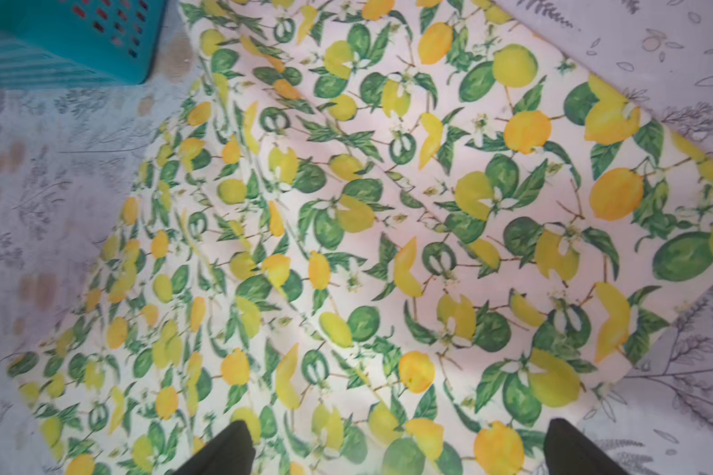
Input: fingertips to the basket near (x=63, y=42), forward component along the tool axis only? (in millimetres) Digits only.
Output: 217
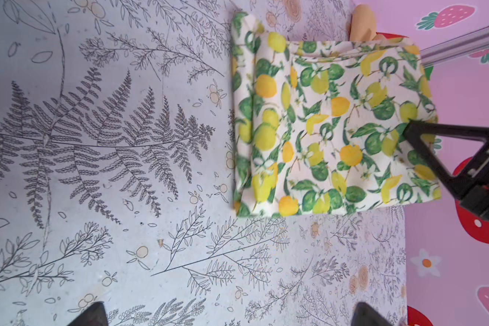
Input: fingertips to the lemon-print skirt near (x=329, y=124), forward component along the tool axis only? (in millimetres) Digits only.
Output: 194
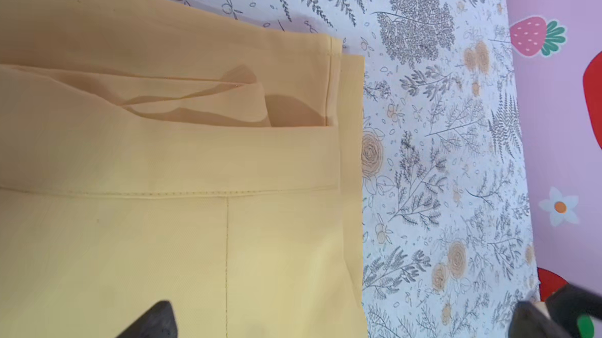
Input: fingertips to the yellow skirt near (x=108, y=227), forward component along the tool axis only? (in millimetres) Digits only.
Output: 61
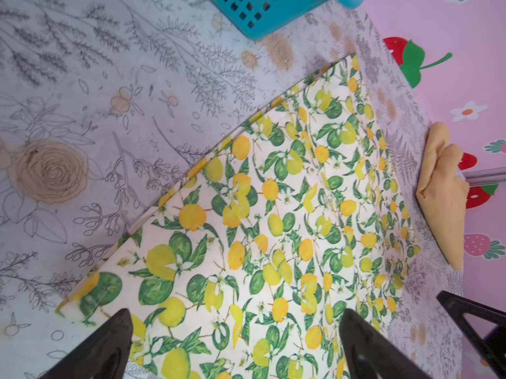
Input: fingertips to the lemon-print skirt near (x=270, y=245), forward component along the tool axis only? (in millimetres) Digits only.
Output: 124
